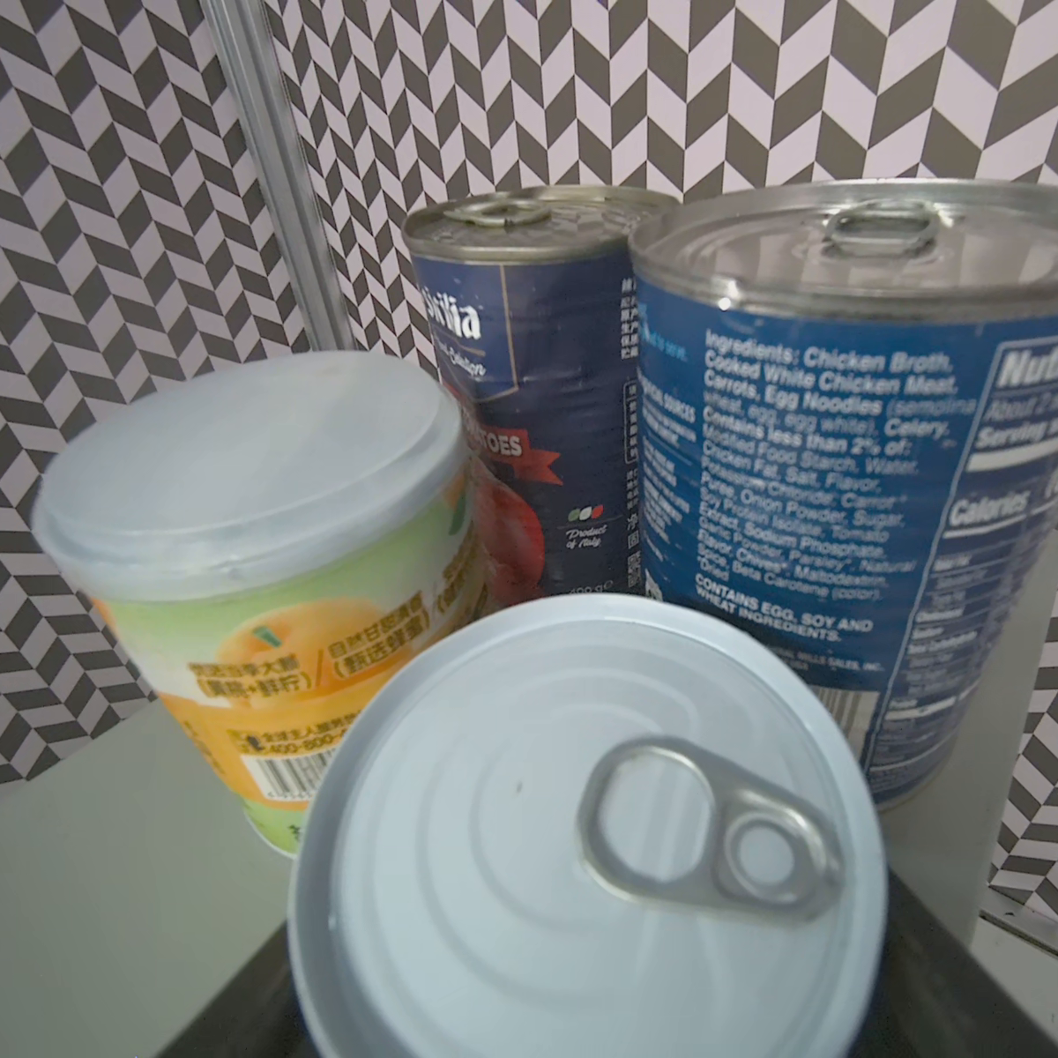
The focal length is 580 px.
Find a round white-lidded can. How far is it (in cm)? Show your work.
Position in the image: (591, 868)
Edges: (308, 826), (877, 826)
Size in pixels = 877 - 308 = 569 px
Actual size ≈ 7.5 cm
Depth = focal length × actual size / size in pixels = 580 × 7.5 / 569 = 7.6 cm
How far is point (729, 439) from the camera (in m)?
0.096
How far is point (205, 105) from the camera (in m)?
0.485
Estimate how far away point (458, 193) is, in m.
0.451
